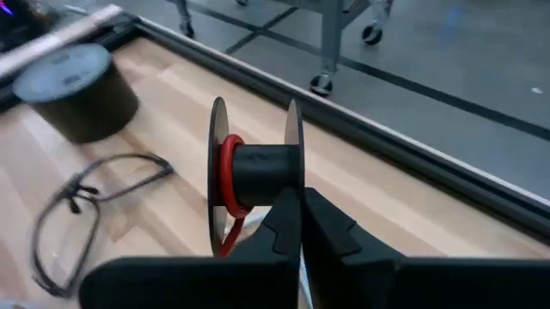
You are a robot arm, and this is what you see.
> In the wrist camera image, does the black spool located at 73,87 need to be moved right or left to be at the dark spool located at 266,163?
Right
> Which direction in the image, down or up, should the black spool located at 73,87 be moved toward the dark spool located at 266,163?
Down
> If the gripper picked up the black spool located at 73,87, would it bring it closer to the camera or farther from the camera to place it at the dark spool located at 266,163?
Closer
